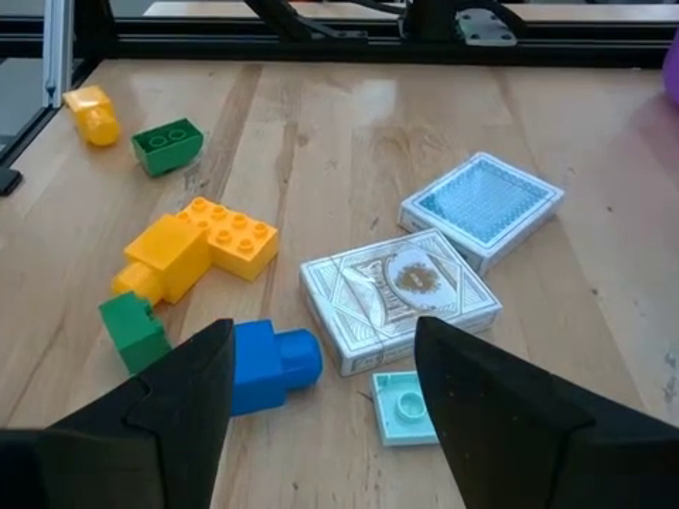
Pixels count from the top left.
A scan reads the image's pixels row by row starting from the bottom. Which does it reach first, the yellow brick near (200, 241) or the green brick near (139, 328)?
the green brick
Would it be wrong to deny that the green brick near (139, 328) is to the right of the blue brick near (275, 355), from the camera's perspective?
no
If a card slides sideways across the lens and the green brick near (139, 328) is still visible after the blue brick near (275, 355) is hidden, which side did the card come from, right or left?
right
